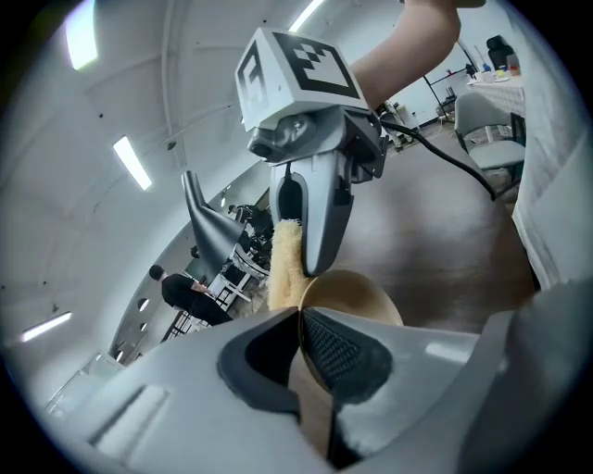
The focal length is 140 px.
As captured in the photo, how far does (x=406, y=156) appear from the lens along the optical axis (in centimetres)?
52.2

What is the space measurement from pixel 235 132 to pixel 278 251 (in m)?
4.890

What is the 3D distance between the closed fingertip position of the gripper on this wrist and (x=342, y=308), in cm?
6.5

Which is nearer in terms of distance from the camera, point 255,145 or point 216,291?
point 255,145

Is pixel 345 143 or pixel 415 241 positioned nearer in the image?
pixel 345 143

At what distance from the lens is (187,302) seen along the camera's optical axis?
1367 millimetres

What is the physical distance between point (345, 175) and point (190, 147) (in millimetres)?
4026

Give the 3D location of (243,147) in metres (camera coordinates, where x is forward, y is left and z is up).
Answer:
(3.575, 1.625, 2.685)

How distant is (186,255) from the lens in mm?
3219

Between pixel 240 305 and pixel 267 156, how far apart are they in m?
3.296

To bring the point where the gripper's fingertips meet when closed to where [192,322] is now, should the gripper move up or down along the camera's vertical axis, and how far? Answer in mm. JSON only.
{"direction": "down", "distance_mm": 1451}

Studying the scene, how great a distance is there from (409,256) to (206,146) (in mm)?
4423

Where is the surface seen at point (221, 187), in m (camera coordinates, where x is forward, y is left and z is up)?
(3.314, 2.009, 1.337)

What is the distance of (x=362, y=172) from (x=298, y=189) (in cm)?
6.8

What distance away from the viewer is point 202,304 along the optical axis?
1.456m

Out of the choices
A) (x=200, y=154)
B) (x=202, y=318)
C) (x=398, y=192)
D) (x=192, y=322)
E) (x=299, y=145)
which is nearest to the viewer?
(x=299, y=145)

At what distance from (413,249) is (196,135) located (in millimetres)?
4009

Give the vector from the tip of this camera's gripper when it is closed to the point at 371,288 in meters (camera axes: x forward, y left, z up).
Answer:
(0.036, -0.076, -0.005)

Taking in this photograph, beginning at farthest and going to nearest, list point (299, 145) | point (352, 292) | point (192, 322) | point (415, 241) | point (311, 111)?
point (192, 322) > point (415, 241) > point (352, 292) > point (299, 145) > point (311, 111)

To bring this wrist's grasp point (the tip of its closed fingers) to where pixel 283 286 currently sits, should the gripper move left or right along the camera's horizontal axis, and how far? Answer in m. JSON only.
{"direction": "left", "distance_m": 0.021}

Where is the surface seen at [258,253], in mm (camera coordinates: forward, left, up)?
(2907, 832, -326)

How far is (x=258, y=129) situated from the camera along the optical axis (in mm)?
95

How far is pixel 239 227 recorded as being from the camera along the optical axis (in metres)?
0.264

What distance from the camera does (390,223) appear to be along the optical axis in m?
0.367

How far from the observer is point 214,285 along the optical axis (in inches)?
94.53

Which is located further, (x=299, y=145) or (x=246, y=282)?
(x=246, y=282)

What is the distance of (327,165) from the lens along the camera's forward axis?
84 mm
